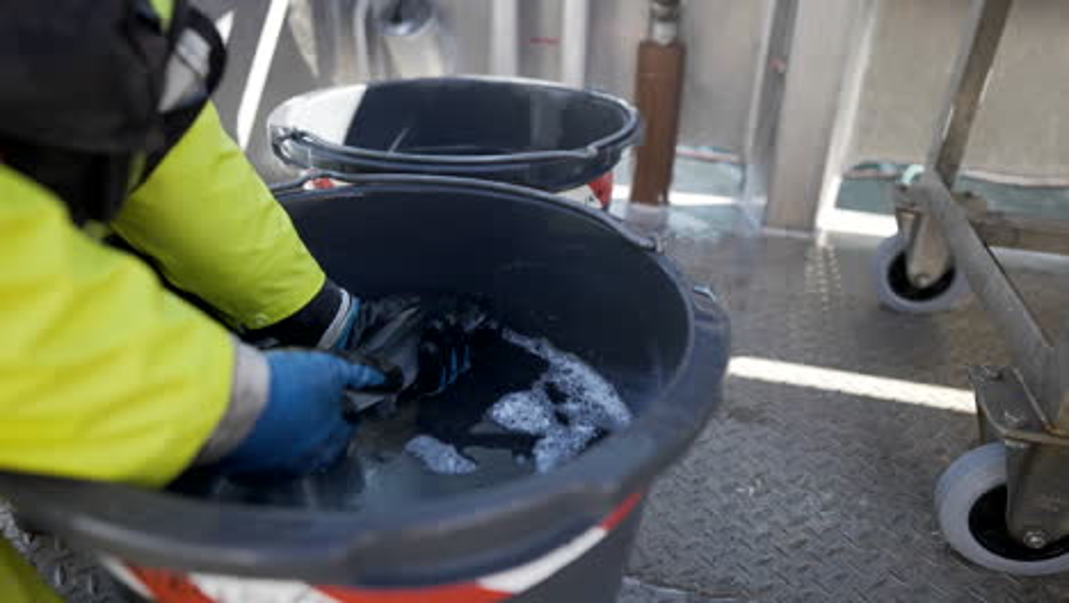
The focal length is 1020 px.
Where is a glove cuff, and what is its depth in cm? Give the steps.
Position in the image: (238, 405)
Edge pixels: (211, 462), (259, 352)
Size in pixels = √((259 − 211)² + (462 − 352)²) = 120 px
True size ≈ 9.2 cm
Depth = focal length × true size ÷ size in pixels = 1020 × 9.2 ÷ 120 = 78.2 cm
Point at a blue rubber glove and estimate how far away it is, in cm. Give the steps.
Position in the image: (300, 416)
Edge pixels: (252, 476), (346, 362)
Size in pixels = √((346 − 252)² + (476 − 362)²) = 148 px
True size ≈ 12.4 cm
Depth = focal length × true size ÷ size in pixels = 1020 × 12.4 ÷ 148 = 85.5 cm
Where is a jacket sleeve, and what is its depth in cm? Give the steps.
Position in the image: (220, 231)
Edge pixels: (163, 161), (291, 314)
Size in pixels = √((291 − 163)² + (314 − 161)²) = 199 px
True size ≈ 19.3 cm
Depth = focal length × true size ÷ size in pixels = 1020 × 19.3 ÷ 199 = 98.9 cm
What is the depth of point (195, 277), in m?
1.01
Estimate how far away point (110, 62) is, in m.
0.71
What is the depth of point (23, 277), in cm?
67.0
